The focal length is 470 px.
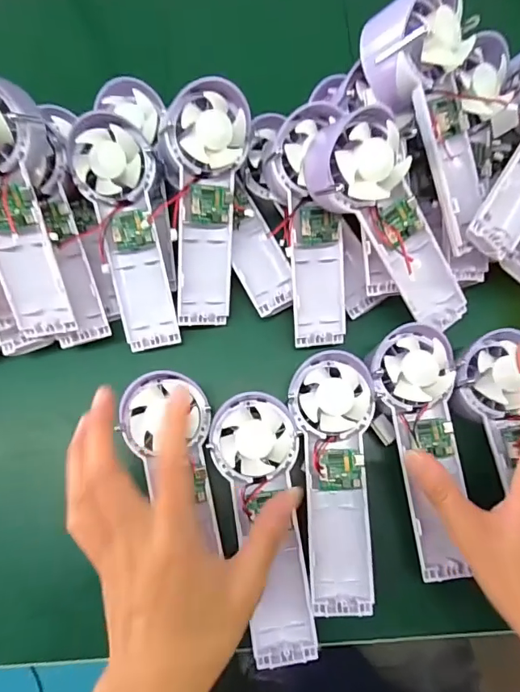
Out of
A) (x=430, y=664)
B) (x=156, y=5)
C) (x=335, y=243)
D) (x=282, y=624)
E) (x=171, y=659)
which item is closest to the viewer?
(x=171, y=659)

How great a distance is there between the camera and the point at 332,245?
0.369m

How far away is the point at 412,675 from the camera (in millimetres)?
395

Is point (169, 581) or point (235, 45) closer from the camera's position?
point (169, 581)

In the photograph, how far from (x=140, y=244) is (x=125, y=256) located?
18mm

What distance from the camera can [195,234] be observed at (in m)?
0.367

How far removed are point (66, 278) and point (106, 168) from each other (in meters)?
0.089

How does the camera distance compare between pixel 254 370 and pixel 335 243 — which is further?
pixel 254 370

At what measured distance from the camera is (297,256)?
373mm

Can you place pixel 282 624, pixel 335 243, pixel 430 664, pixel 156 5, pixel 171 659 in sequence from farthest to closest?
pixel 156 5
pixel 430 664
pixel 335 243
pixel 282 624
pixel 171 659

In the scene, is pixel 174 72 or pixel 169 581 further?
pixel 174 72

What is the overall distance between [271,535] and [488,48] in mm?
372

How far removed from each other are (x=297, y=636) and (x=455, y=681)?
0.633 ft

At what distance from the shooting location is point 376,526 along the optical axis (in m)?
0.375

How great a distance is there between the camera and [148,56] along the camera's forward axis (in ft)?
2.219

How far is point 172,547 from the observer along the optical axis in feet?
0.836

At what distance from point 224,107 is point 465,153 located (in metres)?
0.179

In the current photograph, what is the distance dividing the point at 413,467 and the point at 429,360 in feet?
0.265

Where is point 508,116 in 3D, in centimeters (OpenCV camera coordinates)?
(18.9, -17.5, 35.8)

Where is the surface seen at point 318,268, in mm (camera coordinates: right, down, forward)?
(47, -63, 375)

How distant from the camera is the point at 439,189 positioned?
33.2 cm

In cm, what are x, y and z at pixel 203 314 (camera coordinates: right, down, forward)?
(-4.6, -2.6, 37.7)

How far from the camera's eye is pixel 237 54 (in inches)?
27.46
